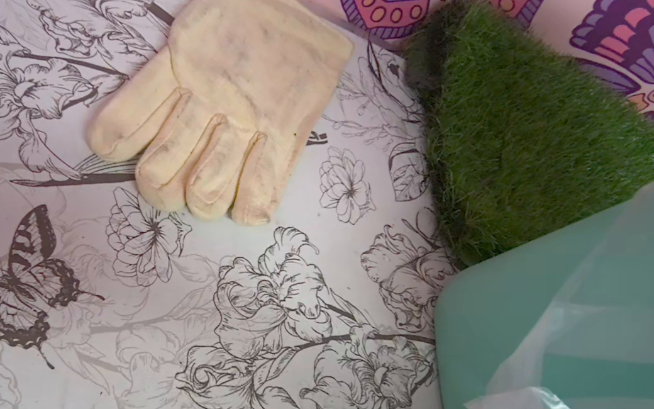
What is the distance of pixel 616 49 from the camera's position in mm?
567

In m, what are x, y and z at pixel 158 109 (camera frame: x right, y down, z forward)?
(-0.118, -0.063, 0.286)

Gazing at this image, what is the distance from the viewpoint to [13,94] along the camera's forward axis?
9.24 inches

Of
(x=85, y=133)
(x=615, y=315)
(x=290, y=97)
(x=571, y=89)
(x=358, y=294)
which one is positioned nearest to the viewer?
(x=615, y=315)

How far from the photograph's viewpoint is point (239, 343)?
10.35 inches

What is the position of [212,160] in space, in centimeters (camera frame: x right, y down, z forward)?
(-7.9, -2.9, 28.8)

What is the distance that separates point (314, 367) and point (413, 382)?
0.087m

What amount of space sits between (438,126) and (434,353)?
0.637 ft

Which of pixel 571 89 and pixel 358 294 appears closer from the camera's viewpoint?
pixel 358 294

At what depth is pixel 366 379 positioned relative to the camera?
1.022 feet

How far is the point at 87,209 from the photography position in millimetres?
235

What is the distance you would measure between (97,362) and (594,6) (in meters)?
0.546

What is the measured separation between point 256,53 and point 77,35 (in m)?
0.142

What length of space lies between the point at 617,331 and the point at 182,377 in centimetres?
21.3

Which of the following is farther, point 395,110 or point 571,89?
point 571,89

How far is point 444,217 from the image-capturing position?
0.413m

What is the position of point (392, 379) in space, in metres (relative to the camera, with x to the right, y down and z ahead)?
(0.045, 0.121, 0.325)

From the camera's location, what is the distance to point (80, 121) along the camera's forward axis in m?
0.255

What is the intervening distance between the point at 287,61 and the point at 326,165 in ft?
0.296

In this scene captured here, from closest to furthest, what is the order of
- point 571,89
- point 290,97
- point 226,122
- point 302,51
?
point 226,122 < point 290,97 < point 302,51 < point 571,89

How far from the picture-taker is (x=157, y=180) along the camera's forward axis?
10.17 inches

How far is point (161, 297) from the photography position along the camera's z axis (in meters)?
0.243

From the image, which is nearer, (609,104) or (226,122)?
(226,122)
